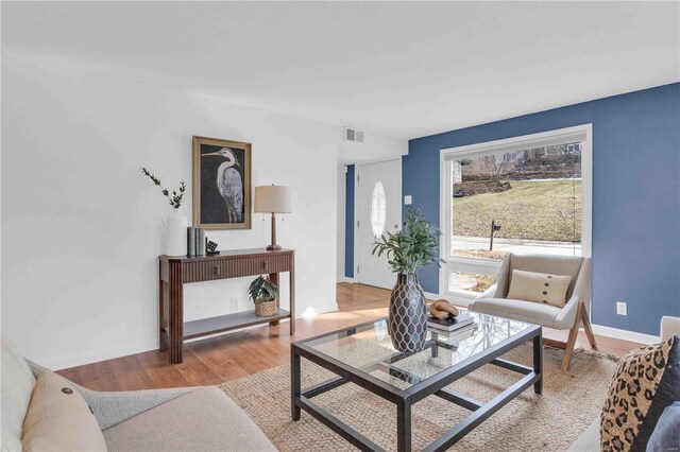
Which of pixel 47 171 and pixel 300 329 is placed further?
pixel 300 329

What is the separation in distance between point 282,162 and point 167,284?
5.44ft

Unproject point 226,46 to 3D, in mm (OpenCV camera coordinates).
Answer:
(-738, -1175, 2377)

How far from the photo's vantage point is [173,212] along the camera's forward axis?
320cm

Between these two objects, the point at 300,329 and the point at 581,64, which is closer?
the point at 581,64

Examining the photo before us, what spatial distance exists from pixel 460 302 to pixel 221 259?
3.10 metres

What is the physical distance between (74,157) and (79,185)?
8.1 inches

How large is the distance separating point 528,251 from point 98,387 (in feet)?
13.7

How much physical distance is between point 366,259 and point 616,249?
3.42 meters

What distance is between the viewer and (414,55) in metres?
2.50

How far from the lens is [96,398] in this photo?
1.31 m

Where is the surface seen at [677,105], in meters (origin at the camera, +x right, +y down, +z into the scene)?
(2.83, -1.01, 3.06)

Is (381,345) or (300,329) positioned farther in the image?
(300,329)

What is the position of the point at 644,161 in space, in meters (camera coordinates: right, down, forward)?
(2.71, -0.57, 3.24)

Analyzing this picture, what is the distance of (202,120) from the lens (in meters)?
3.35

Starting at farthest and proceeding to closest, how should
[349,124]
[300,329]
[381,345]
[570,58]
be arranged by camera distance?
[349,124] > [300,329] > [570,58] > [381,345]

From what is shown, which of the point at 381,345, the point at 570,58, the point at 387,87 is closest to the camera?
the point at 381,345

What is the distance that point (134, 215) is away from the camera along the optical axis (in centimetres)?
301

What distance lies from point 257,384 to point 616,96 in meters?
3.98

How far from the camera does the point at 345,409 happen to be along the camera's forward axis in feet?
7.02

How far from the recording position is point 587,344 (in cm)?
321

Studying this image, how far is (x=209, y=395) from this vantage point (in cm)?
148

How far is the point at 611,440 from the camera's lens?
937 millimetres
